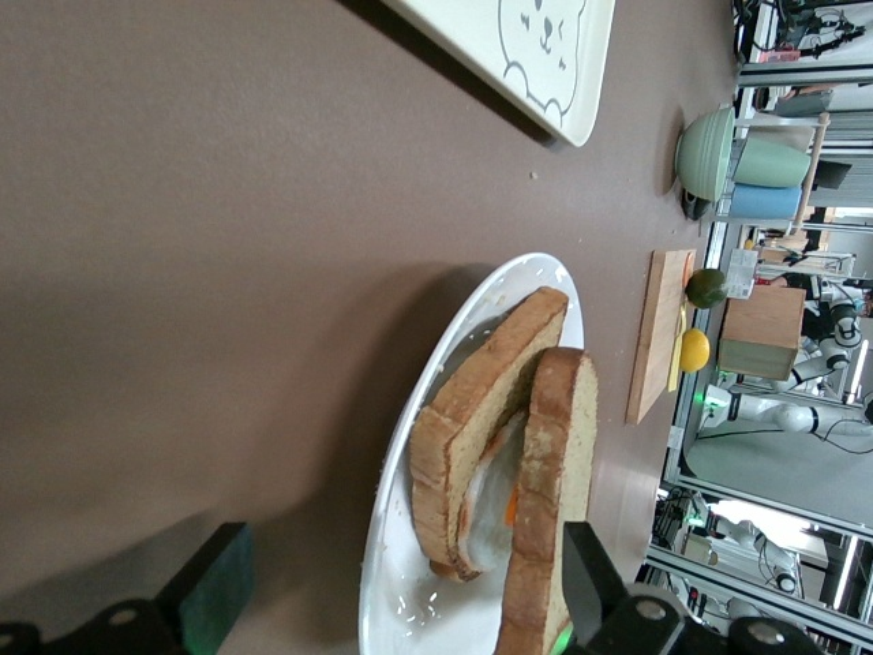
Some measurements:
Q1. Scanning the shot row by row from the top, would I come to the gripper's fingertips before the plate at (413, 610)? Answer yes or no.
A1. yes

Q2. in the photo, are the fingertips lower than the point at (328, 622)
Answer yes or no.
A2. no

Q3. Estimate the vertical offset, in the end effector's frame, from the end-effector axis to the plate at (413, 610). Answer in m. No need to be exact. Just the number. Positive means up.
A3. -0.07

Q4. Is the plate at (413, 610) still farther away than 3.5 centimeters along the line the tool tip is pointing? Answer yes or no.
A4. yes

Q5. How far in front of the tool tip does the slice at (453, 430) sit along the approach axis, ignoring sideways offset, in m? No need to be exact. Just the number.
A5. 0.03

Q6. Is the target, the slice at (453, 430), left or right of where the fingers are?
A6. right

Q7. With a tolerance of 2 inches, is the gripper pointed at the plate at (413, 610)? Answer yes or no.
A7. no

